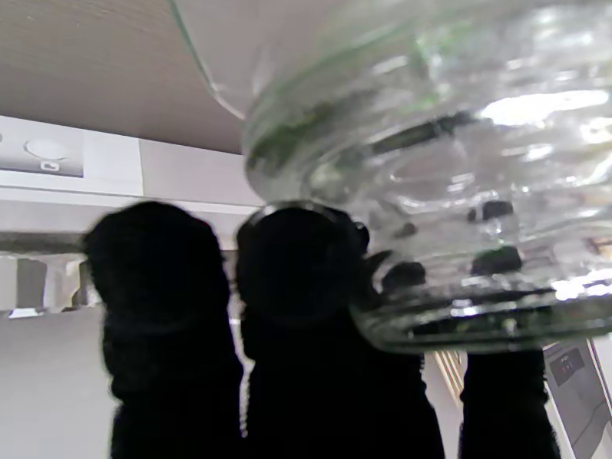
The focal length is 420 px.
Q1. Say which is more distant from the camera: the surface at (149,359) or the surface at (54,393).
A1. the surface at (54,393)

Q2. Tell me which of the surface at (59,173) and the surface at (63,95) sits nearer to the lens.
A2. the surface at (63,95)

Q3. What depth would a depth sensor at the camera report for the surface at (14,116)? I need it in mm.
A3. 327 millimetres

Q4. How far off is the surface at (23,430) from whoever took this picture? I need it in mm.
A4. 295 millimetres

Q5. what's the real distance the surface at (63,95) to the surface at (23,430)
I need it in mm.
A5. 218 millimetres

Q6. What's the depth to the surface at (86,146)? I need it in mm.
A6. 369 millimetres

